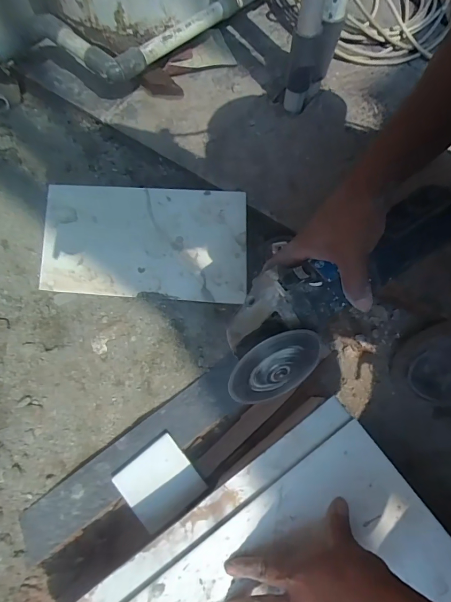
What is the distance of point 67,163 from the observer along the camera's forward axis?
24.49 inches

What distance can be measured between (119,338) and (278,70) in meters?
0.535

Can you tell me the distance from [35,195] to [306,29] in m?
0.451

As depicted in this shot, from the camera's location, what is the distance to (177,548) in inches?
16.05

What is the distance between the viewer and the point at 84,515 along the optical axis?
1.612ft

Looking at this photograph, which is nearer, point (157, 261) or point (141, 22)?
point (157, 261)

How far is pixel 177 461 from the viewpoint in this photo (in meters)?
0.492

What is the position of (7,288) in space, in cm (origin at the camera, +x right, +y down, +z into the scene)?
(-32.5, -1.9, 57.8)

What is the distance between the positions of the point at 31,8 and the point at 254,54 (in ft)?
1.328

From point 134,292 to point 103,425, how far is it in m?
0.187

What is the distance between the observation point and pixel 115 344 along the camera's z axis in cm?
53.8

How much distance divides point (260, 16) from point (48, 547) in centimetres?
94.3

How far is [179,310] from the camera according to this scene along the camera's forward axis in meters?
0.540

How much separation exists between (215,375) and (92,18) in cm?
64.5

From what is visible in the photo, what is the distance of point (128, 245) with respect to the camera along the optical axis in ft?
1.823

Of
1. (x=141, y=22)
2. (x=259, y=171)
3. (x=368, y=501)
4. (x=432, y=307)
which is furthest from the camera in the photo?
(x=141, y=22)

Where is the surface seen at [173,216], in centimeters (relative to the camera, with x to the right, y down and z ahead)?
(-7.6, -12.4, 56.5)

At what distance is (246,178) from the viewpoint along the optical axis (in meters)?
0.595

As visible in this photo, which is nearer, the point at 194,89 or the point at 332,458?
the point at 332,458

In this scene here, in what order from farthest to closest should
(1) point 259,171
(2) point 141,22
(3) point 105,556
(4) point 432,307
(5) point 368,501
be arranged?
(2) point 141,22
(1) point 259,171
(4) point 432,307
(3) point 105,556
(5) point 368,501

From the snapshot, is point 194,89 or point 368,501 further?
point 194,89

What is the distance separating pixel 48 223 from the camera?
557 millimetres

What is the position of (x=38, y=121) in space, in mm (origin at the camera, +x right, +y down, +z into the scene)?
(-326, -313, 676)
